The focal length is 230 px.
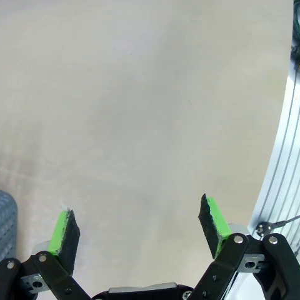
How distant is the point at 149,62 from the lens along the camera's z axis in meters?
0.248

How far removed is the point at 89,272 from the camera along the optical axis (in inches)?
10.45

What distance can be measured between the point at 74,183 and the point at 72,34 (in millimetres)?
177

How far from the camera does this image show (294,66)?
0.425 meters

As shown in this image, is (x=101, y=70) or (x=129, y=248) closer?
(x=101, y=70)

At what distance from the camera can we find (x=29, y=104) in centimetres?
23.5

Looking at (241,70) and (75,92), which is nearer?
(75,92)

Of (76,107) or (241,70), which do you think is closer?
(76,107)

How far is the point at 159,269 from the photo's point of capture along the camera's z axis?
0.277 meters

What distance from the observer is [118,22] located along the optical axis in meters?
0.238

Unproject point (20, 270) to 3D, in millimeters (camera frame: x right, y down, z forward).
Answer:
(-58, 55, 81)

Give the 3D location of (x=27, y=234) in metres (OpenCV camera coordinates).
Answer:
(-0.157, 0.109, 0.250)

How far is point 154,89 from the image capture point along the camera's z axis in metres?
0.252

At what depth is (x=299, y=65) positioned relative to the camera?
16.18 inches

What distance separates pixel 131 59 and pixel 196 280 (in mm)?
308

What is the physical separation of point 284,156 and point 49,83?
0.468 metres

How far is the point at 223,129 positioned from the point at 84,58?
7.26 inches

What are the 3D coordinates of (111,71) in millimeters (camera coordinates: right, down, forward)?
(-43, -89, 244)

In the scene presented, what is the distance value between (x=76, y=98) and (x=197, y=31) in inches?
6.61

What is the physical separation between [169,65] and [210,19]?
0.090m

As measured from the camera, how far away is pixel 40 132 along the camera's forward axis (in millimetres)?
240
